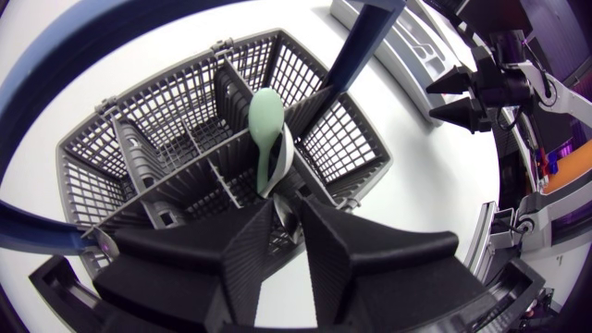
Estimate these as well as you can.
camera proximity the spot at pixel (214, 104) vs the green spoon @ (264, 117): The green spoon @ (264, 117).
camera proximity the spot at pixel (206, 63) vs the spot at pixel (453, 229): The spot at pixel (206, 63).
camera proximity the spot at pixel (449, 174) vs the spot at pixel (403, 214): The spot at pixel (403, 214).
the spot at pixel (422, 109) range from camera: 33.8 cm.
line length the spot at pixel (206, 63) to the green spoon @ (264, 117): 7.2 cm.
